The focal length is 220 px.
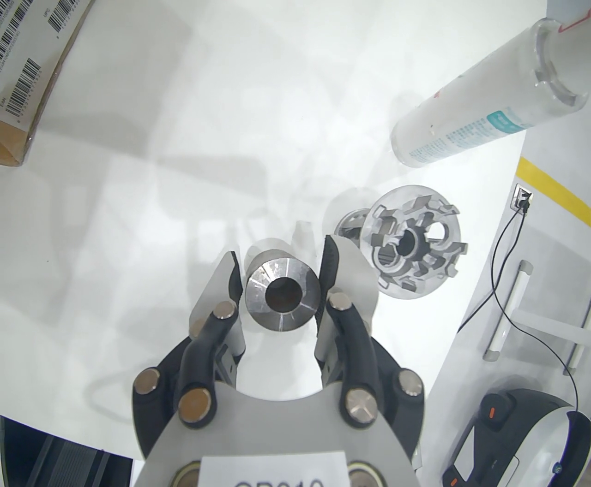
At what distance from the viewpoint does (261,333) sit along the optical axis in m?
0.161

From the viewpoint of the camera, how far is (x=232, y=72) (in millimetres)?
138

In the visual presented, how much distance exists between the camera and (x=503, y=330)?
0.908 metres

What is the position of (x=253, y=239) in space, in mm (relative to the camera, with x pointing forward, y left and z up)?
(153, 24, 3)

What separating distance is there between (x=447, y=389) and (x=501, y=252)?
0.632 metres

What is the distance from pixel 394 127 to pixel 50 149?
231 millimetres

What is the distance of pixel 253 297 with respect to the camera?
98 millimetres

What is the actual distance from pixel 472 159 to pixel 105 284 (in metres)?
0.285

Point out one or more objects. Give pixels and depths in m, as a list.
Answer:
- toothed metal hub [410, 250]: 0.113 m
- upright metal cylinder [281, 294]: 0.100 m
- white bottle [480, 119]: 0.095 m

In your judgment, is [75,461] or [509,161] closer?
[509,161]

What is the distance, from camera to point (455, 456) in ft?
3.172

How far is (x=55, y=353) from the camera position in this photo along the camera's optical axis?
143 millimetres

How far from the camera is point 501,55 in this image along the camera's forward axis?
3.10 inches

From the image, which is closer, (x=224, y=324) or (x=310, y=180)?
(x=224, y=324)

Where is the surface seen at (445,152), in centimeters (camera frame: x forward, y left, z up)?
(12.7, -9.6, 5.6)

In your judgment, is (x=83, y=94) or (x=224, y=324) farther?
(x=83, y=94)

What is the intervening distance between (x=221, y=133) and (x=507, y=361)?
1481 mm

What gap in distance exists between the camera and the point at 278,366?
166 millimetres
